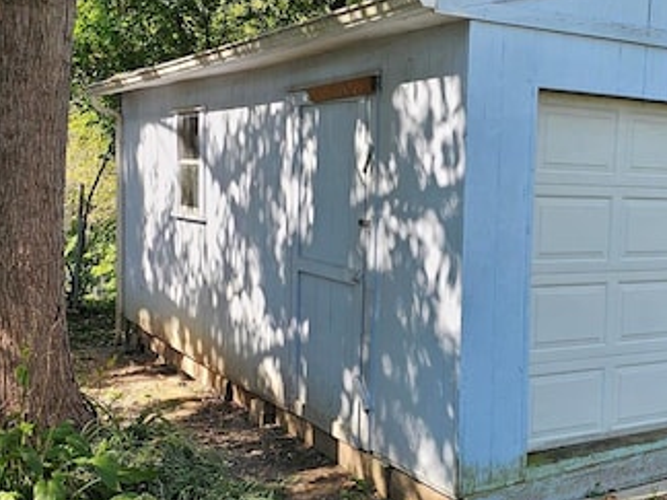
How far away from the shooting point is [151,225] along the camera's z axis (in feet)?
27.1

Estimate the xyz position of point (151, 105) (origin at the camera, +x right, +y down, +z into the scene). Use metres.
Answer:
(-1.77, -1.41, 8.17)

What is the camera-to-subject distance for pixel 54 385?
12.3 feet

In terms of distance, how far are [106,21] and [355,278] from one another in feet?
21.9

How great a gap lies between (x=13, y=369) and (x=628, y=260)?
3.31 meters

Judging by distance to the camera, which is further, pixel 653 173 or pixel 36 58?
pixel 653 173

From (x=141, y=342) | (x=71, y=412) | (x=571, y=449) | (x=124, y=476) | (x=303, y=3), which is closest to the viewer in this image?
(x=124, y=476)

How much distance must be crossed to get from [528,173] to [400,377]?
4.25 ft

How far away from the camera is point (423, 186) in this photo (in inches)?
168

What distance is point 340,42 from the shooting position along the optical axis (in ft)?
15.9

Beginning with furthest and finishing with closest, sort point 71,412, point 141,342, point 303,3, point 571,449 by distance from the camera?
point 303,3
point 141,342
point 571,449
point 71,412

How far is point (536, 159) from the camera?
14.0 feet

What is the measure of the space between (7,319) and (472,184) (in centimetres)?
218

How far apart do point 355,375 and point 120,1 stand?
23.7 ft

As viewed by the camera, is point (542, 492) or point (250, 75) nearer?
point (542, 492)

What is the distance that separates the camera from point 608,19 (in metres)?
4.28

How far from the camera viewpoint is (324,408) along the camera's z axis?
527cm

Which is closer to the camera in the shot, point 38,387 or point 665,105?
point 38,387

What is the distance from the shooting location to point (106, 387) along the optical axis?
23.8ft

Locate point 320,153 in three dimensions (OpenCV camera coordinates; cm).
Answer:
(-8, -62, 531)

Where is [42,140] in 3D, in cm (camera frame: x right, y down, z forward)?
(-124, -47, 359)

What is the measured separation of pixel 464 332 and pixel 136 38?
25.8ft

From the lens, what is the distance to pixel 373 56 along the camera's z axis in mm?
4684
